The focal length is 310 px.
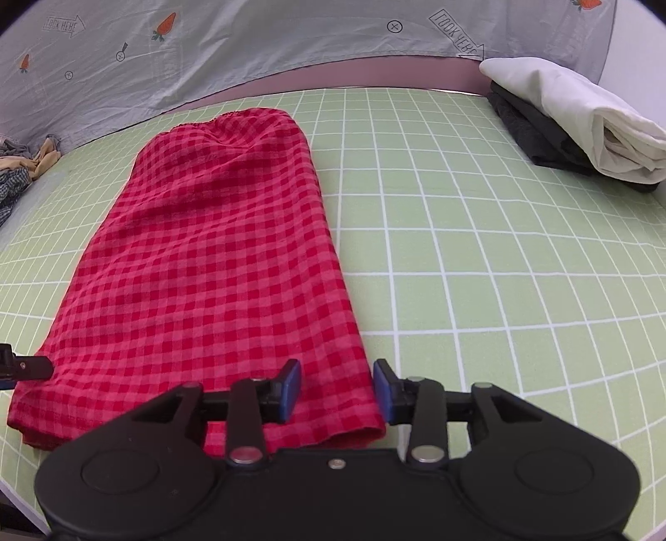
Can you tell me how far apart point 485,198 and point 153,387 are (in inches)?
12.46

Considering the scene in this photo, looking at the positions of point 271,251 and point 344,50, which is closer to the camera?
point 271,251

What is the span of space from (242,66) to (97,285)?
50.2 cm

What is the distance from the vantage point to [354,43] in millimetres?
440

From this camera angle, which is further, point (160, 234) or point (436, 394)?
point (160, 234)

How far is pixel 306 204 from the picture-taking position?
0.231 m

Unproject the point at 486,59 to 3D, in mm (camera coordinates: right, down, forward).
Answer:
(268, -427, 405)

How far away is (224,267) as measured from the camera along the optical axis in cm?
21.8

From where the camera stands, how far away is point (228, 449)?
0.184 feet

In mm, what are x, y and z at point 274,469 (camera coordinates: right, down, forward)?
(-13, 34, 51)

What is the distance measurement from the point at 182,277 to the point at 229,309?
0.051m

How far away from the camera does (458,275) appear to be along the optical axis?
211 millimetres

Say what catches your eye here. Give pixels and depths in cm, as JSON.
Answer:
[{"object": "grey printed sheet", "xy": [249, 45], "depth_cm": 42.9}]

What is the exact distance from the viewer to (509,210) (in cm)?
25.5

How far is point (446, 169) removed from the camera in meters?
0.298

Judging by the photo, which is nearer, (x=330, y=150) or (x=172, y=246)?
(x=172, y=246)

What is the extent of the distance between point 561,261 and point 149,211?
0.367 metres

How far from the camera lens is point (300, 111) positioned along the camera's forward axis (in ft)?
1.371
